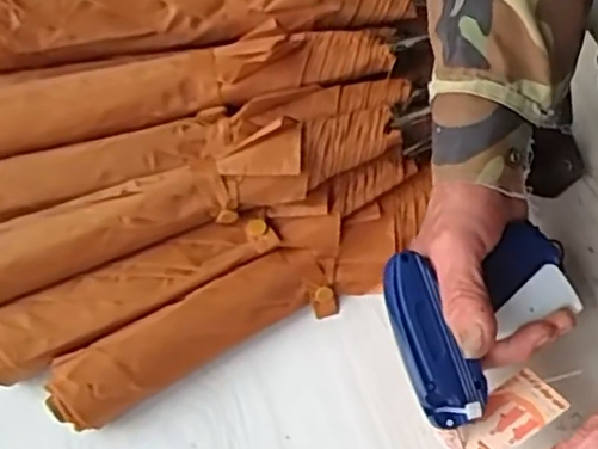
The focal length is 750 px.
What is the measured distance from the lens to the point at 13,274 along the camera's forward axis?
493 mm

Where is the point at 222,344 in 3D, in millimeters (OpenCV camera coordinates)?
(-46, 79, 505)

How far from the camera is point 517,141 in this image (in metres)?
0.454

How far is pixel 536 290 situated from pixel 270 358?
0.605ft

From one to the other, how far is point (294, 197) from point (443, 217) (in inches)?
4.41

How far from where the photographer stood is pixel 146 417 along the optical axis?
50.4 cm

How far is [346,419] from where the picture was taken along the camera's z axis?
1.599 ft

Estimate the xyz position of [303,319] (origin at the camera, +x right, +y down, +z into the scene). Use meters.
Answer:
(0.006, 0.066, 0.525)

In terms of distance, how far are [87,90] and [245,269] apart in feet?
0.480

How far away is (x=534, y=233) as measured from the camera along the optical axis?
45.5 centimetres

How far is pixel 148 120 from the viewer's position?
1.762ft

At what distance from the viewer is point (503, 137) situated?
44.6 centimetres

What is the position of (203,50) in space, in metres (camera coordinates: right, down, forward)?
(-0.056, -0.112, 0.533)

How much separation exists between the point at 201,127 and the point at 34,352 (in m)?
0.174

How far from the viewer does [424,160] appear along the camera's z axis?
0.536 m

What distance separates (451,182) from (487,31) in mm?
93

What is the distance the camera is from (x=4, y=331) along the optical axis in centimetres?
50.0

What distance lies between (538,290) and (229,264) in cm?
20.1
